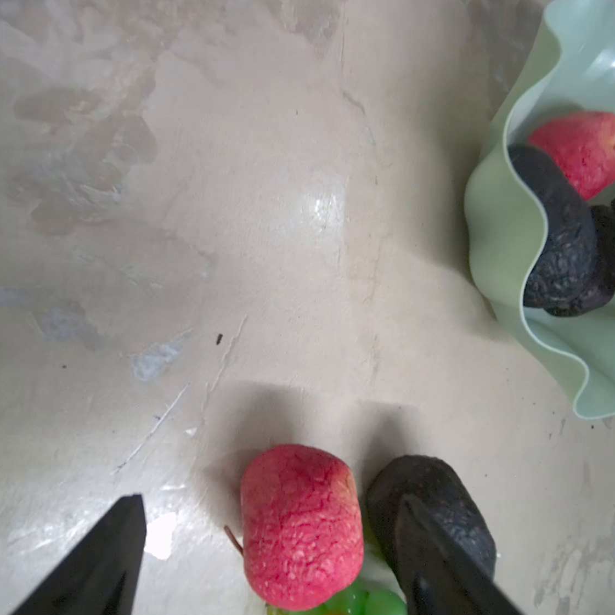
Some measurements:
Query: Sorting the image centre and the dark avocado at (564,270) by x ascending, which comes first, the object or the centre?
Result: The centre.
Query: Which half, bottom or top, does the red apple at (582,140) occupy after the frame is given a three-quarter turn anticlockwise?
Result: Bottom.
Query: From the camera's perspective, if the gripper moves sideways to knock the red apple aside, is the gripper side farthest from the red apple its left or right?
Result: Left.
